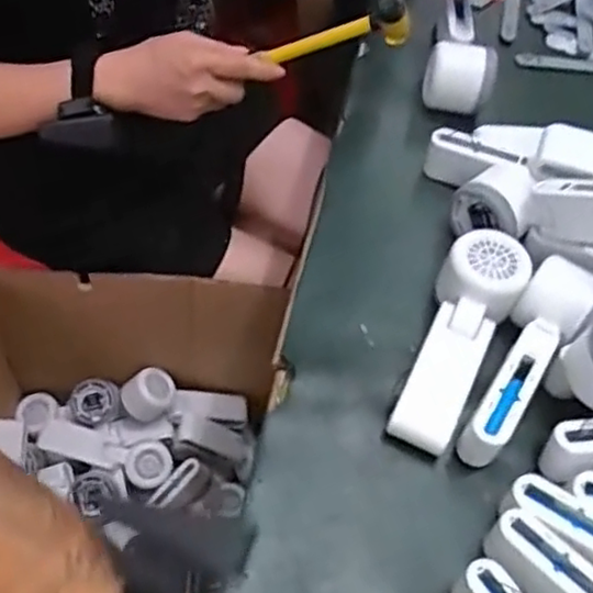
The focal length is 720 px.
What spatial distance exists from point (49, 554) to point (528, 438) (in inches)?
12.58

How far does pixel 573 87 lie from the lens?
715mm

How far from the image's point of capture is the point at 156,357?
0.911 m

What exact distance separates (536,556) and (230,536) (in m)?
0.189

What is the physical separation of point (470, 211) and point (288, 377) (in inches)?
7.76

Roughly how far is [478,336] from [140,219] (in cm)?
44.4

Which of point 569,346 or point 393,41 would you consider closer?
point 569,346

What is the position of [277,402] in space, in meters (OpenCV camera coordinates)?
(-0.013, 0.073, 0.491)

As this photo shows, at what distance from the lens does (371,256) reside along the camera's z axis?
580 mm

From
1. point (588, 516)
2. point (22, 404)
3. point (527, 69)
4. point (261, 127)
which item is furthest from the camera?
point (22, 404)

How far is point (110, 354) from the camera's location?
91.0 cm

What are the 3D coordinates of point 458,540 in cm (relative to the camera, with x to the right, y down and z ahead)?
(10.1, 15.3, 45.1)

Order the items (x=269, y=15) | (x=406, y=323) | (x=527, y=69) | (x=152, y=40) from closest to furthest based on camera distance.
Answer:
1. (x=406, y=323)
2. (x=152, y=40)
3. (x=527, y=69)
4. (x=269, y=15)

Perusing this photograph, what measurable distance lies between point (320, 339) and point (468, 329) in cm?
10.5

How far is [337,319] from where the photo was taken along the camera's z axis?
541mm

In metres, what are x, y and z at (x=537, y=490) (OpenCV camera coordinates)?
(0.143, 0.115, 0.432)

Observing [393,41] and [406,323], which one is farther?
[393,41]

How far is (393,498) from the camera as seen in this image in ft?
1.518

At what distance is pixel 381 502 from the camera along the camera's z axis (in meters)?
0.460

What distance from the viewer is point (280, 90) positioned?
33.23 inches

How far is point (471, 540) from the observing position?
451 millimetres

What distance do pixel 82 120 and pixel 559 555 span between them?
19.49 inches
